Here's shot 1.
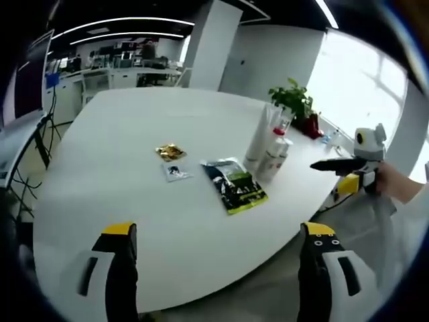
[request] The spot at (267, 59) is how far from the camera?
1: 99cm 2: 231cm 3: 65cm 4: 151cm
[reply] 2
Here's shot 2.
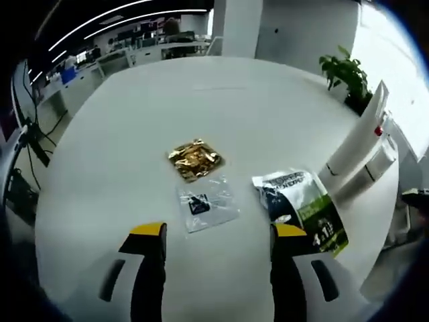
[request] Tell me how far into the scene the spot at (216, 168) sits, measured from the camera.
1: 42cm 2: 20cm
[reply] 2
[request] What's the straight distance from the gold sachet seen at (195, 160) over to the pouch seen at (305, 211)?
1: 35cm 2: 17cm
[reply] 2
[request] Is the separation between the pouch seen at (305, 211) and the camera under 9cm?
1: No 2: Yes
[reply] 1
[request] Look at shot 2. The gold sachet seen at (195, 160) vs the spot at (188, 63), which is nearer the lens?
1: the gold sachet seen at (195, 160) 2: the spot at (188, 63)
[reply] 1
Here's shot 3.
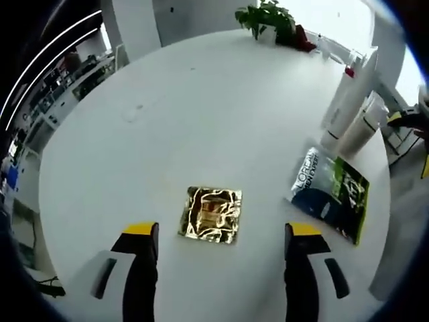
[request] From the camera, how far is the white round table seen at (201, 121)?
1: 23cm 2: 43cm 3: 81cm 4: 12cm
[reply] 1
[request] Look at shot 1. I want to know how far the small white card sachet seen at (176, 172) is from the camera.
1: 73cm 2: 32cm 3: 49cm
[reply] 2
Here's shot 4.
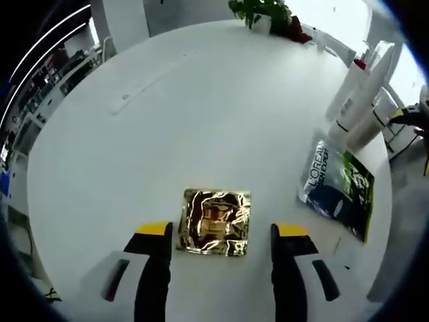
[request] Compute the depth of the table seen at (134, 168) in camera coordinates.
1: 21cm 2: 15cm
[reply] 2
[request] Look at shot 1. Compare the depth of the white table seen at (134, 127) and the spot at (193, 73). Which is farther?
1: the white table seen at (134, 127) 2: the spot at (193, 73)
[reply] 2
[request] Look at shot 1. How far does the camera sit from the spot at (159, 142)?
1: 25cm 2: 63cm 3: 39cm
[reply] 3
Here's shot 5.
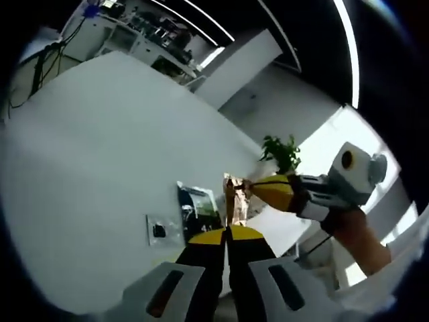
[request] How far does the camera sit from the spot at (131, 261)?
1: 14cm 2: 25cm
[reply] 1
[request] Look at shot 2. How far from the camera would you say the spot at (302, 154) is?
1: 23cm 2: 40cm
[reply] 1
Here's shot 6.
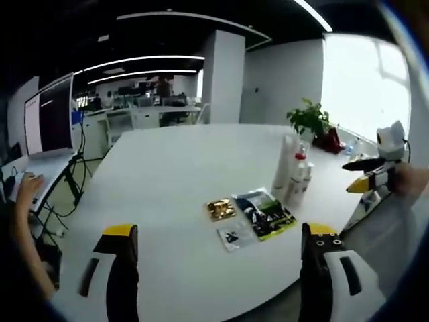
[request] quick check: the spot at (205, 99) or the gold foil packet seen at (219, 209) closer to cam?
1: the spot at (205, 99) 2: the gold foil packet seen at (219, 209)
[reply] 2
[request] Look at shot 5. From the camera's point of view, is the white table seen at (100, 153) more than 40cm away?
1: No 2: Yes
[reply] 1
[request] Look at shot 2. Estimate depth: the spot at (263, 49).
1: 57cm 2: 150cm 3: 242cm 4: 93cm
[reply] 3
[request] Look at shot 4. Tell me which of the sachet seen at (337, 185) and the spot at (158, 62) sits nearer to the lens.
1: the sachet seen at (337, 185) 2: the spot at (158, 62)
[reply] 1
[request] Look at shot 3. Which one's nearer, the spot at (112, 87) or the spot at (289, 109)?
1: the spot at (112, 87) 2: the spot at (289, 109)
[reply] 2
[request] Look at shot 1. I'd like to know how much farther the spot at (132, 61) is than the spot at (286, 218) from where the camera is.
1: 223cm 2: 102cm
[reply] 1
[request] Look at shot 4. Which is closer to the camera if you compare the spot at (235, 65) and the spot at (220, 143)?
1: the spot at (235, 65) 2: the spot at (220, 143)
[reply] 2
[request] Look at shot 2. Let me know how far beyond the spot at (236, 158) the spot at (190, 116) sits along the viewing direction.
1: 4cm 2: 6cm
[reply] 2
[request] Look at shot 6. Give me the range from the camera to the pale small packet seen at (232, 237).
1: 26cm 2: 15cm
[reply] 1
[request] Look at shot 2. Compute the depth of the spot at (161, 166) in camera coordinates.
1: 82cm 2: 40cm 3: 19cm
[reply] 3
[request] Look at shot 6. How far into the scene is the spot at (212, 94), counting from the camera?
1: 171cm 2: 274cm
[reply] 2
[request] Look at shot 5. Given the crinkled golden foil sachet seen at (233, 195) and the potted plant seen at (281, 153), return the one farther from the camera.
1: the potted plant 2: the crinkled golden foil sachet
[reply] 1
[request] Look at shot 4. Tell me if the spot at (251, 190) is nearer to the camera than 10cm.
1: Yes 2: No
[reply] 2
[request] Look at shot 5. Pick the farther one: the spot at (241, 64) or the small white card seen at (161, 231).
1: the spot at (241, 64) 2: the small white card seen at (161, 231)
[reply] 1
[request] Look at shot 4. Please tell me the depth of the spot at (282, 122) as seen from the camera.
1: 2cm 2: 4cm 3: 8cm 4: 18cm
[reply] 4
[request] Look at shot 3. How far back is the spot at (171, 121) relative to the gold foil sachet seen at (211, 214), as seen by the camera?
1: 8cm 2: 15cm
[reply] 1
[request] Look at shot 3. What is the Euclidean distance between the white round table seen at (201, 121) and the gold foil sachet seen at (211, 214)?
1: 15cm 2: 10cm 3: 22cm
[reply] 1
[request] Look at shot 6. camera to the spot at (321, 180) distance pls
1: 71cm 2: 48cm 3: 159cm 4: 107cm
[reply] 2
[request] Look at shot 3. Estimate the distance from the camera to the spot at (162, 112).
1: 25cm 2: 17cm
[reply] 1
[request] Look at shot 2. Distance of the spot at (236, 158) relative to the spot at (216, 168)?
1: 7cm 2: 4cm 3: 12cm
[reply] 2
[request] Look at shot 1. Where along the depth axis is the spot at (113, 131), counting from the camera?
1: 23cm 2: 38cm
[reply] 2
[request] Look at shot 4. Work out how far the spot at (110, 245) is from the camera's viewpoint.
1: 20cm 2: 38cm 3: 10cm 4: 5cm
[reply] 3
